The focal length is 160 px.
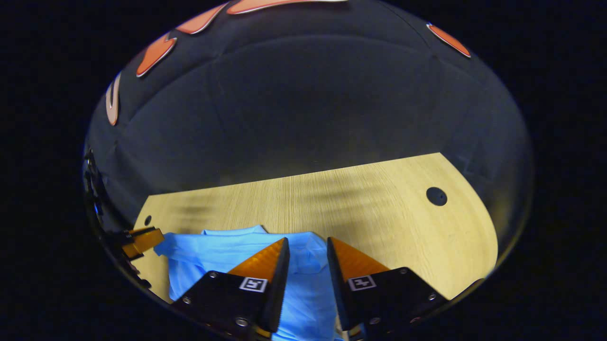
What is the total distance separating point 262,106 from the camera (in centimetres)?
19.2

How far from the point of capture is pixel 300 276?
0.166 m

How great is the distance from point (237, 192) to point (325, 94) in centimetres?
28.4

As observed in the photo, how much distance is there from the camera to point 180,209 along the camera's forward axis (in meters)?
0.301

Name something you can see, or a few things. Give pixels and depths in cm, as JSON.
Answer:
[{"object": "shirt", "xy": [223, 246], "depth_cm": 21.0}]

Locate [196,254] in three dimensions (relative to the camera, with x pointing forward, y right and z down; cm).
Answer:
(19.1, -19.9, 16.6)

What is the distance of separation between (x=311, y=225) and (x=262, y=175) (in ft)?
0.534

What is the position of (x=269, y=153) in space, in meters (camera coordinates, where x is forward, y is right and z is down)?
(0.269, -0.063, -0.043)

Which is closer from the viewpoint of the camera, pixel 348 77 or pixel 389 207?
pixel 348 77

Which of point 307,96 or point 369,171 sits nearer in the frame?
point 307,96

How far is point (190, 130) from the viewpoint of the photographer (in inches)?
8.07

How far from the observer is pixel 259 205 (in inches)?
11.10

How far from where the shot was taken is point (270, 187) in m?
0.314

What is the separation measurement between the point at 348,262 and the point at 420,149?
34.0 cm

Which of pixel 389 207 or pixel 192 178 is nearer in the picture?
pixel 389 207

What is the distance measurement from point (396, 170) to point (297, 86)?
26.9 centimetres

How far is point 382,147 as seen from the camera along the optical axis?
27.2 cm

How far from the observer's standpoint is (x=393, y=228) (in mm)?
196
